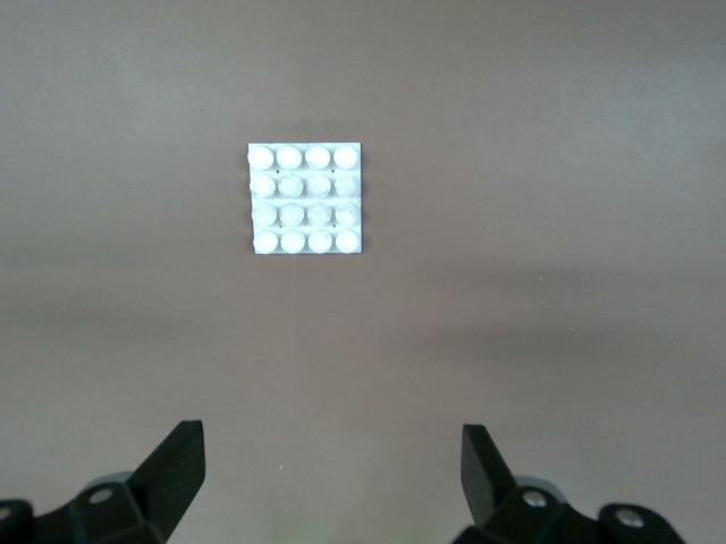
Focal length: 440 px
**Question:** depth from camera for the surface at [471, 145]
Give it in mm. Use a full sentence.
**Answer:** From the lens, the surface at [471, 145] is about 503 mm away.

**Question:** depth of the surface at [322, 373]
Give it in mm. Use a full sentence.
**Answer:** The distance from the camera to the surface at [322, 373] is 566 mm.

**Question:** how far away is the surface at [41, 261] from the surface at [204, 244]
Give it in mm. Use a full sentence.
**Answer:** A straight line from the surface at [204, 244] to the surface at [41, 261] would be 203 mm long.

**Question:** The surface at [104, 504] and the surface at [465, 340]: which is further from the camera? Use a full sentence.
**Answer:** Between the surface at [104, 504] and the surface at [465, 340], the one lying at greater depth is the surface at [465, 340].

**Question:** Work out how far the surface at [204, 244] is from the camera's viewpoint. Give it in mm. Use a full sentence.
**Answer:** The depth of the surface at [204, 244] is 528 mm.

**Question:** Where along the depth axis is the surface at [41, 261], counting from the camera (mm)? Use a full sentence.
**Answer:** The depth of the surface at [41, 261] is 530 mm.

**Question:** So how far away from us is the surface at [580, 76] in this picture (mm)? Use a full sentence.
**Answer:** The surface at [580, 76] sits 486 mm from the camera.

